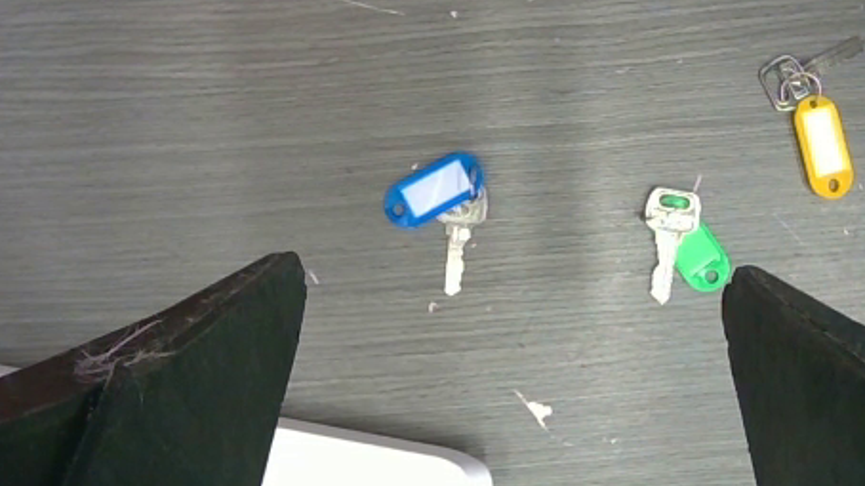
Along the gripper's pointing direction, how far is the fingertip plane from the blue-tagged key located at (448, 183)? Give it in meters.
0.136

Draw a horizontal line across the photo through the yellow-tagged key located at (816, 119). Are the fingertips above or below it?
Below

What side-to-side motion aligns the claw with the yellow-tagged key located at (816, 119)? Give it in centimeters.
right 13.7

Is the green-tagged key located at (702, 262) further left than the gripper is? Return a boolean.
False

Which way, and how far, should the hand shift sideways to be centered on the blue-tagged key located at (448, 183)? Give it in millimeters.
left 32

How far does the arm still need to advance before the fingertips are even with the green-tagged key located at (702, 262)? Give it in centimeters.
11.2

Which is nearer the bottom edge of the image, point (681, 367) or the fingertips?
Point (681, 367)

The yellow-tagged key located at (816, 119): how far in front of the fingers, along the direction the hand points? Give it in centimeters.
16.1

